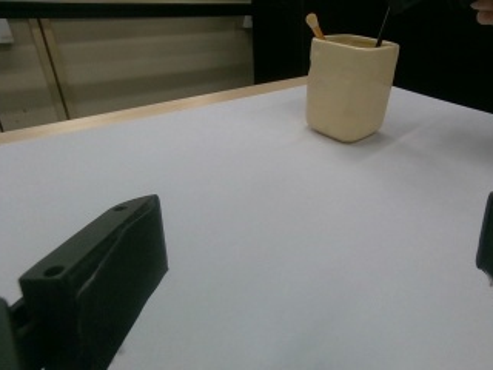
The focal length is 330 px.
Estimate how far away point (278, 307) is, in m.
0.20
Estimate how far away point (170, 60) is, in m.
1.52
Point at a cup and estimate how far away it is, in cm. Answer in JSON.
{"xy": [350, 88], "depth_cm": 36.3}
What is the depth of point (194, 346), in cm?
17.3
